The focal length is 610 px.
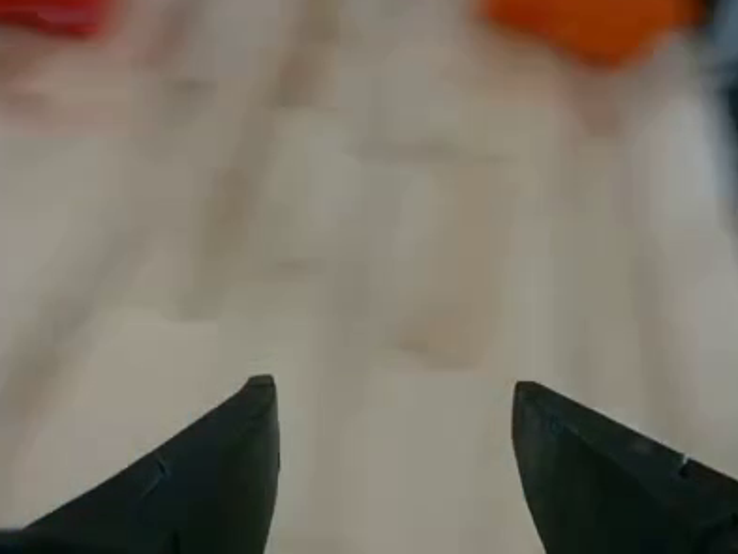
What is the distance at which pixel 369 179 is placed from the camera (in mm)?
357

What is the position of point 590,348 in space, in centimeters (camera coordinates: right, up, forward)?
(11.9, -3.9, 33.2)

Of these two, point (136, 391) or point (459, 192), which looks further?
point (459, 192)

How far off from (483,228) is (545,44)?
205 mm

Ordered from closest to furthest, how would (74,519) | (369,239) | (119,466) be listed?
(74,519), (119,466), (369,239)

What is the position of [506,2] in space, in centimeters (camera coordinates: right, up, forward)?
(10.1, 20.3, 46.1)

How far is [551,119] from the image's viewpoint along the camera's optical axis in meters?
0.432

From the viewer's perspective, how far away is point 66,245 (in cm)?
28.4

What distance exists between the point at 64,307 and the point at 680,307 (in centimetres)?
33.6

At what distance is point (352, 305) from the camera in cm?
30.7

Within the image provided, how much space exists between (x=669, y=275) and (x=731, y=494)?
1.130 ft

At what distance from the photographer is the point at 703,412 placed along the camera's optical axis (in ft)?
1.075

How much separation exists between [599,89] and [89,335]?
0.396 meters

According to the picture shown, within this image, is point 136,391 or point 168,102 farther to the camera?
point 168,102

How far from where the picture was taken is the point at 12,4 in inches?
12.91

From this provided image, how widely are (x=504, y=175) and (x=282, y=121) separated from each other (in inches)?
5.57

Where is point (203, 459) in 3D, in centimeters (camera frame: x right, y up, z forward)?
(-2.0, -2.2, 7.3)

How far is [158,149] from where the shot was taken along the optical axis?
1.082 feet

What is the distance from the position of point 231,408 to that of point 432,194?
28.6cm

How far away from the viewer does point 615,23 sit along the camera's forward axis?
0.461 meters

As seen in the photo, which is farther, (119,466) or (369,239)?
(369,239)

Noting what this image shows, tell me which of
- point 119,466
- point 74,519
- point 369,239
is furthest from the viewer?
point 369,239

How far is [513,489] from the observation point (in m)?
0.276
